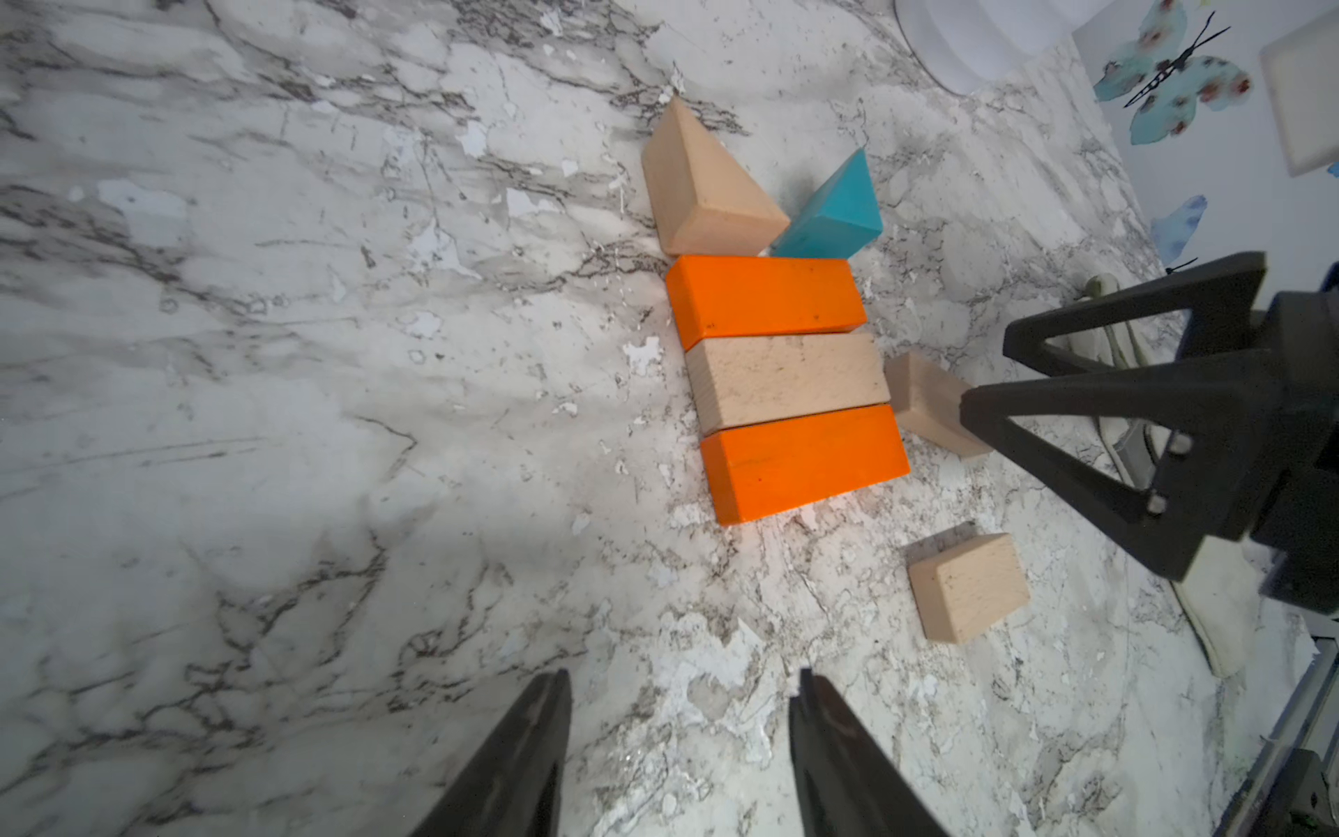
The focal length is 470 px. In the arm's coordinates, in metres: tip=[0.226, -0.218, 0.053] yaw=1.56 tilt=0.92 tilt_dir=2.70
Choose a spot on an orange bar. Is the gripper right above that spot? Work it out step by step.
Orange bar: at (778, 466)
Spot straight below the gripper: (599, 664)
Offset right in the picture ≈ 0.055 m
Offset up in the picture ≈ 0.057 m
Picture right, in the arm's axes = (cos(yaw), sin(yaw)) = (cos(1.56), sin(1.56)) = (0.011, 1.000)
Picture up, in the arm's axes = (-sin(yaw), cos(yaw)) = (-1.000, 0.011)
Move = offset right · picture right + offset up · picture up = 0.055 · (0.011, 1.000) + 0.057 · (-1.000, 0.011) = (-0.056, 0.056) m
Target = tip + move = (0.226, -0.218) + (-0.056, 0.056) = (0.170, -0.162) m
Length of the move = √((-0.056)² + 0.056²) = 0.079 m
Lined up (within 0.02 m)? 0.079 ≥ 0.02, so no
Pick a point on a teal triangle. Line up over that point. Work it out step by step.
Teal triangle: at (839, 222)
Spot straight below the gripper: (599, 664)
Offset right in the picture ≈ 0.080 m
Offset up in the picture ≈ 0.150 m
Picture right, in the arm's axes = (cos(yaw), sin(yaw)) = (cos(1.56), sin(1.56)) = (0.011, 1.000)
Picture up, in the arm's axes = (-sin(yaw), cos(yaw)) = (-1.000, 0.011)
Move = offset right · picture right + offset up · picture up = 0.080 · (0.011, 1.000) + 0.150 · (-1.000, 0.011) = (-0.149, 0.082) m
Target = tip + move = (0.226, -0.218) + (-0.149, 0.082) = (0.077, -0.136) m
Length of the move = √((-0.149)² + 0.082²) = 0.170 m
Lined up already (within 0.02 m)? 0.170 ≥ 0.02, so no
